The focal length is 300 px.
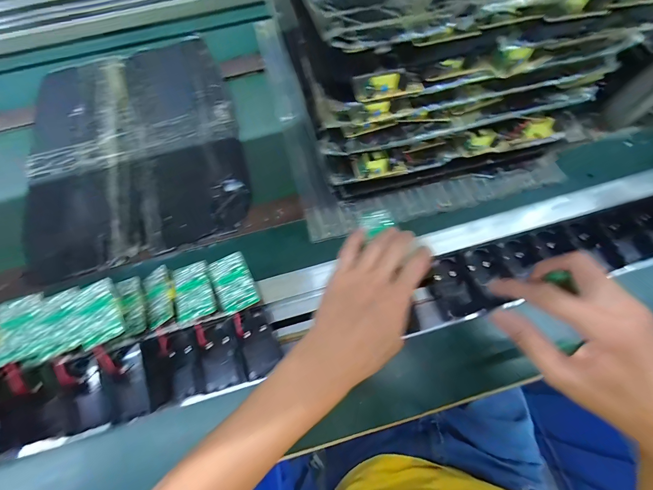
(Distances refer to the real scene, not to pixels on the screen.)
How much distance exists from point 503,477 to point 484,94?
19.86 inches

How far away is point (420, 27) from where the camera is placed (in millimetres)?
246

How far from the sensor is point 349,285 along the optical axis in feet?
0.931

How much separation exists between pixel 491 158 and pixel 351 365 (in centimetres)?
34.5

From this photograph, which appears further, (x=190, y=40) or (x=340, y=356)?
(x=190, y=40)

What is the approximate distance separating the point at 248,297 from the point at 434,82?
0.965ft

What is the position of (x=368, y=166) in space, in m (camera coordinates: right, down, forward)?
(0.055, -0.102, 0.384)

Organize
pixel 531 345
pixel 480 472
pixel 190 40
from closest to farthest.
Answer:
1. pixel 531 345
2. pixel 480 472
3. pixel 190 40

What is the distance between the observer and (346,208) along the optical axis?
0.450 meters

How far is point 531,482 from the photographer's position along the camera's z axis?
0.415 m

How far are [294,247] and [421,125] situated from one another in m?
0.233

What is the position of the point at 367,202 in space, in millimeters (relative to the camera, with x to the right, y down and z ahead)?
(62, -64, 450)

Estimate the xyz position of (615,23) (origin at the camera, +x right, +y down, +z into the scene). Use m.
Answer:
(0.284, -0.218, 0.291)

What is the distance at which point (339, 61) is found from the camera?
11.06 inches

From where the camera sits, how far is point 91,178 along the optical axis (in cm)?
49.0

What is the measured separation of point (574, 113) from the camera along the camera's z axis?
416 mm

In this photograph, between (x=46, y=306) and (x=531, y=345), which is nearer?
(x=531, y=345)

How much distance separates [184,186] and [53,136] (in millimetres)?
277

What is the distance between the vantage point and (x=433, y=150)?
40.7 cm

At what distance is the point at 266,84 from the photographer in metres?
0.560

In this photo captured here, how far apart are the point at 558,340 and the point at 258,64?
645mm

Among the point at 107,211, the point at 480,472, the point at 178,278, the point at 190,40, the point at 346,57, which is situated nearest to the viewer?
the point at 346,57
